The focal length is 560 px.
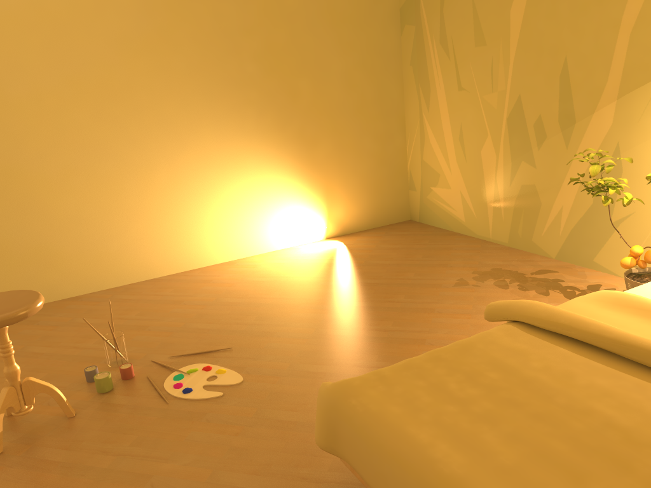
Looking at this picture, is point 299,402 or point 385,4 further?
point 385,4

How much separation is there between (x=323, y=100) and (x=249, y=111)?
0.63m

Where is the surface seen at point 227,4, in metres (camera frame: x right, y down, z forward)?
(-0.70, -1.71, 4.01)

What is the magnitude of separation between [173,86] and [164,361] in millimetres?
2053

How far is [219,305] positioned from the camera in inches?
138

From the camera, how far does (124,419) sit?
7.68 ft

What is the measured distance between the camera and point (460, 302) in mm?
3211

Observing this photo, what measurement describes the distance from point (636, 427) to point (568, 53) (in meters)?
2.67

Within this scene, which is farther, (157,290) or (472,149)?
(472,149)

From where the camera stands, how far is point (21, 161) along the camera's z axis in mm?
3607

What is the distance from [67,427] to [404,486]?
5.37ft

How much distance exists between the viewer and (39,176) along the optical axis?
3.67 m

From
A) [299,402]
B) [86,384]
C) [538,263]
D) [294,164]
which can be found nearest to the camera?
[299,402]

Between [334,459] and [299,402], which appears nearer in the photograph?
[334,459]

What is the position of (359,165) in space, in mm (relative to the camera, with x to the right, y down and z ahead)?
(289, -667, 4789)

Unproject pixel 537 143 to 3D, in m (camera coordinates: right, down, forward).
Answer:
(1.39, -0.66, 3.70)

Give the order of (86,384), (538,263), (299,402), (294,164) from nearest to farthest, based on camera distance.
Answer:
(299,402), (86,384), (538,263), (294,164)

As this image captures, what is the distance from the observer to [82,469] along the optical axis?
6.71 feet

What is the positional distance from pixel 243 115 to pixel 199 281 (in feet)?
4.18

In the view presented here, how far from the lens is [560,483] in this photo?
1165 millimetres

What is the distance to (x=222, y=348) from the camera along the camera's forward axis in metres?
2.91

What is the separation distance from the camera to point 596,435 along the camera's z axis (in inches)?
51.2

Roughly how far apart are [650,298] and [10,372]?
95.0 inches
